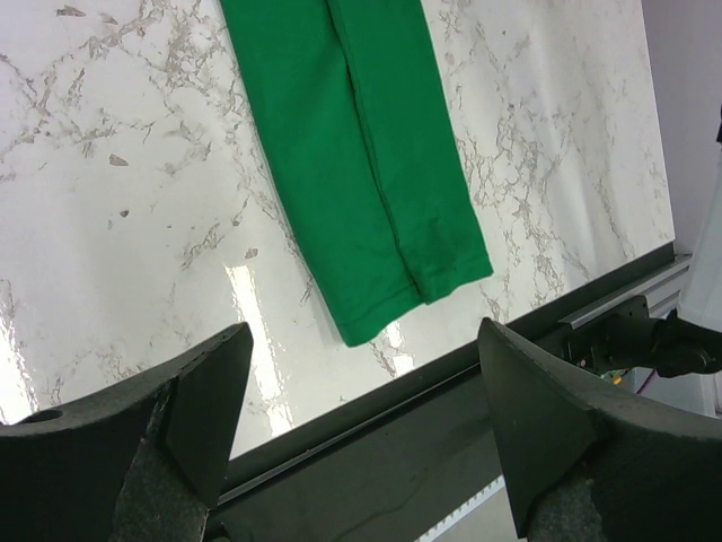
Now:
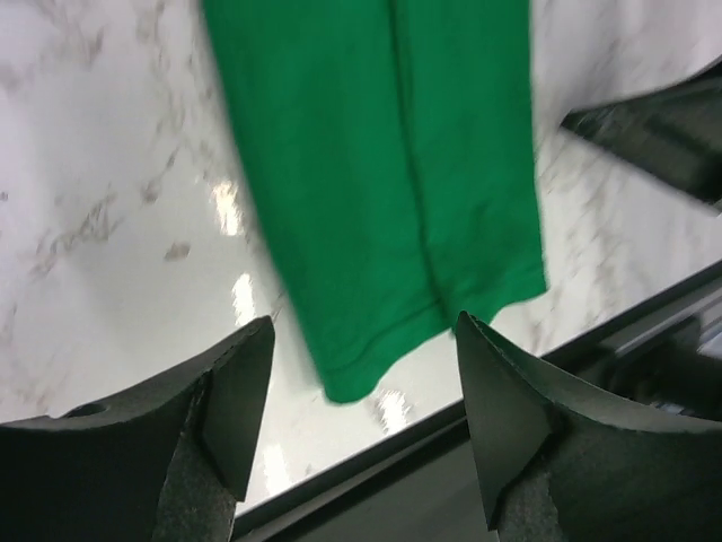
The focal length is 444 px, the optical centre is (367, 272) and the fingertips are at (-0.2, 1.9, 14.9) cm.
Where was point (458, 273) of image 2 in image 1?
[423, 262]
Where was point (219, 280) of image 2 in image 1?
[275, 268]
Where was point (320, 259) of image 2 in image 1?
[332, 254]
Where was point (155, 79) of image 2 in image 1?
[235, 162]
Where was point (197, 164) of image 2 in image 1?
[259, 204]
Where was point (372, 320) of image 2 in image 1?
[371, 294]
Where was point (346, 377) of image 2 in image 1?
[357, 326]
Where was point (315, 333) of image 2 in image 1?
[334, 300]
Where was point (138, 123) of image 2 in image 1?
[228, 185]
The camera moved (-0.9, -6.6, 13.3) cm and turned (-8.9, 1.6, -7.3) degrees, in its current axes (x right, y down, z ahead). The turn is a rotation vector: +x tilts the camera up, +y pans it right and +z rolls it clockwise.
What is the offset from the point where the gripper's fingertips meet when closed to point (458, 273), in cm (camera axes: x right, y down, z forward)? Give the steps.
Match in image 1: (423, 262)
Lens distortion: small
Without the rotation = (423, 262) rotated by (8.9, -1.6, 7.3) degrees = (416, 199)
Disparity in y = 199 - 273 = -74 px
Pixels from centre = 199 - 272 = -73 px
Depth = (focal length * move down - pixels from centre * move ahead) / disparity = (444 * (-6.6) - (-73) * 13.3) / (-74) = (-2930.4 - (-970.9)) / (-74) = -1959.5 / (-74) = 26.5 cm
Right of the camera = (x - centre x) * depth / focal length = (458 - 367) * 26.5 / 444 = 5.4 cm
Down from the camera = (y - centre y) * depth / focal length = (273 - 272) * 26.5 / 444 = 0.1 cm
From the fingertips = (right, down, depth) - fingertips = (5.4, 0.1, 26.5) - (-0.2, 1.9, 14.9) = (5.6, -1.8, 11.6) cm
Between the fingers? no
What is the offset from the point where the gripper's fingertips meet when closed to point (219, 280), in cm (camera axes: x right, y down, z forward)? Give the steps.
Match in image 1: (275, 268)
Lens distortion: small
Without the rotation = (275, 268) rotated by (8.9, -1.6, 7.3) degrees = (266, 185)
Disparity in y = 185 - 280 = -95 px
Pixels from centre = 185 - 272 = -87 px
Depth = (focal length * move down - pixels from centre * move ahead) / disparity = (444 * (-6.6) - (-87) * 13.3) / (-95) = (-2930.4 - (-1157.1)) / (-95) = -1773.3 / (-95) = 18.7 cm
Right of the camera = (x - centre x) * depth / focal length = (219 - 367) * 18.7 / 444 = -6.2 cm
Down from the camera = (y - centre y) * depth / focal length = (280 - 272) * 18.7 / 444 = 0.3 cm
From the fingertips = (right, down, depth) - fingertips = (-6.2, 0.3, 18.7) - (-0.2, 1.9, 14.9) = (-6.0, -1.6, 3.8) cm
Between the fingers? no
